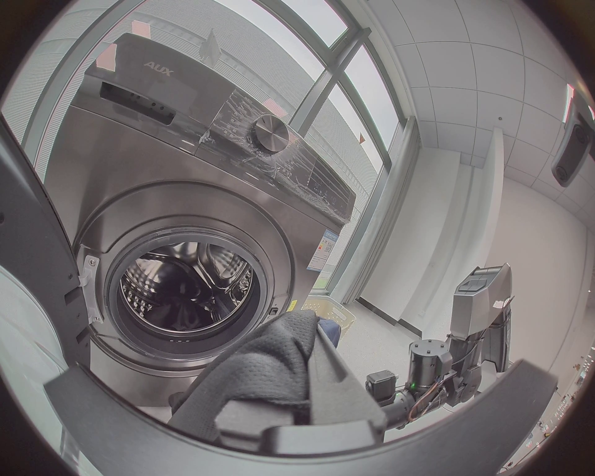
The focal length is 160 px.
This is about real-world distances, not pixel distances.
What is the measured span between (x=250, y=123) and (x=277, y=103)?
101.9 cm

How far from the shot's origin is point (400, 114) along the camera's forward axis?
1721 mm

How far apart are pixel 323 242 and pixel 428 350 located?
30.2 cm

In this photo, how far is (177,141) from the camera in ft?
0.495

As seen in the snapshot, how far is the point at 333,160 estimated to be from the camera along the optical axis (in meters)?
1.352

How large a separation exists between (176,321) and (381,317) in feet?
8.121

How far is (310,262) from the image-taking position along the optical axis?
0.391 meters

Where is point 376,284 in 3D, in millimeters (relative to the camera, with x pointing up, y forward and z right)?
(-693, 2197, 1175)

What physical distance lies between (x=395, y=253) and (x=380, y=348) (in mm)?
1385

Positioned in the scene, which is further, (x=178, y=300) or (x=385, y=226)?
(x=385, y=226)

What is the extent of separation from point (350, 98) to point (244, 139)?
1.588 m

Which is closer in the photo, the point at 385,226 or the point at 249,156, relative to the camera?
the point at 249,156

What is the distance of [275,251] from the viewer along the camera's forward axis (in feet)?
1.055

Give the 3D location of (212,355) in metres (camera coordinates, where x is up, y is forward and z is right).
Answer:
(-0.285, 0.307, -0.206)

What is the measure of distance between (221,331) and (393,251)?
2413 mm

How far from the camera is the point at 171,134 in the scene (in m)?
0.143

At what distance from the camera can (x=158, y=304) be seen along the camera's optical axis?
0.380m

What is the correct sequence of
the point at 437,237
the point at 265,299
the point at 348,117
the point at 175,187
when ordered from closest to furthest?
1. the point at 175,187
2. the point at 265,299
3. the point at 348,117
4. the point at 437,237

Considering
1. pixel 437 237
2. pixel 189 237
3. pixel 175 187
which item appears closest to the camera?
pixel 175 187

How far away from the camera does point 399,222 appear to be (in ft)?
7.174

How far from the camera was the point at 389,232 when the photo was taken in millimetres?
2142

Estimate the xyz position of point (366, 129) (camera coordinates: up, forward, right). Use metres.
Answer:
(1.179, 1.457, 0.745)

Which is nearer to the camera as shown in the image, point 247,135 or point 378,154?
point 247,135
